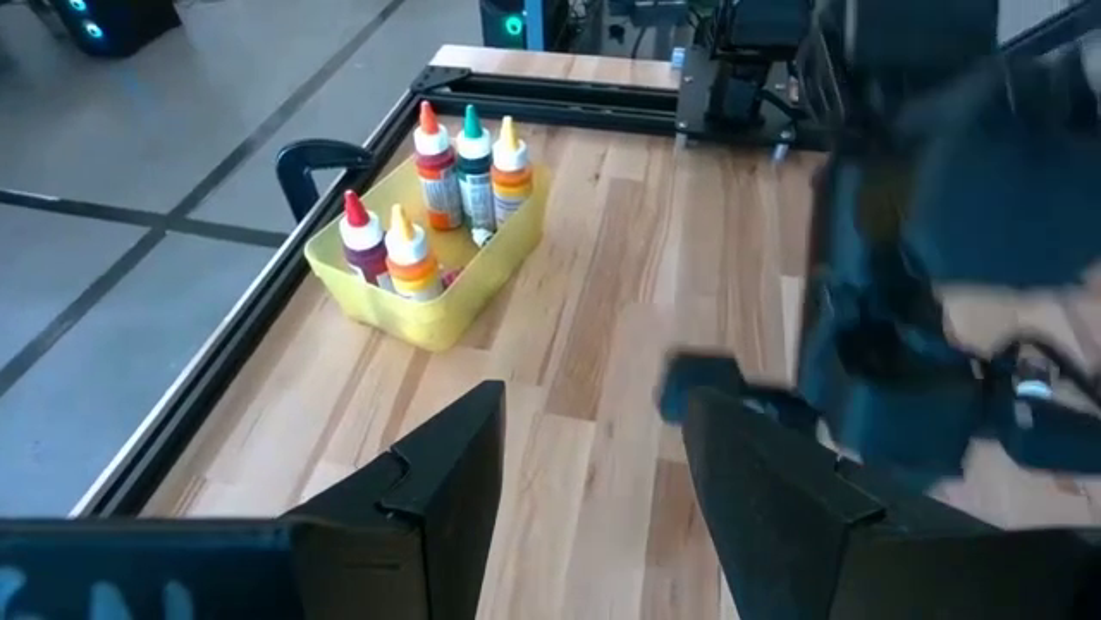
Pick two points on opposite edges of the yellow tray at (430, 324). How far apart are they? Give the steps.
True span ~ 13.9 cm
Edges: (382, 180), (494, 292)
Span in pixels = sqrt((494 - 382)**2 + (292 - 180)**2) = 158 px
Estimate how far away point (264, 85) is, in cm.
260.7
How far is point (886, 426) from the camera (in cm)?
21.6
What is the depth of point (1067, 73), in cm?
17.8
